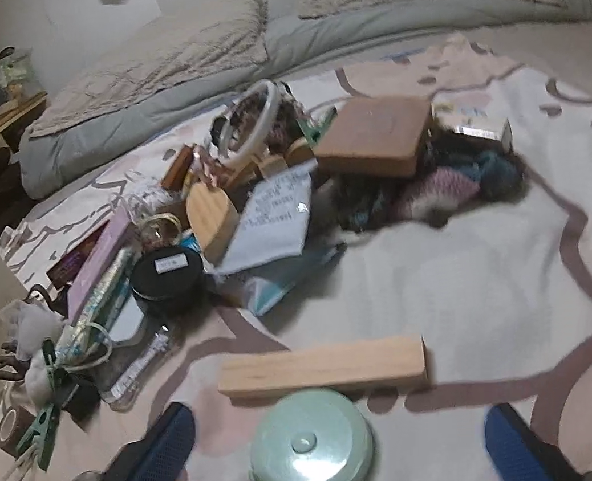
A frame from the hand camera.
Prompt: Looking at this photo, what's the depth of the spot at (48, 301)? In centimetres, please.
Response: Approx. 27.4 centimetres

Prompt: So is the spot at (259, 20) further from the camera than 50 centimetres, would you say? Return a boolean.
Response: True

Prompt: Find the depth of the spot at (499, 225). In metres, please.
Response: Approx. 0.170 metres

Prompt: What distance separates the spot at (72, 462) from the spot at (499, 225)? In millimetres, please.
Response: Approx. 292 millimetres

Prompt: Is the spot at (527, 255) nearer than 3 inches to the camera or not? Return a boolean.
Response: False

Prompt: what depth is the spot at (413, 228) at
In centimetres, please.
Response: Approx. 19.7 centimetres

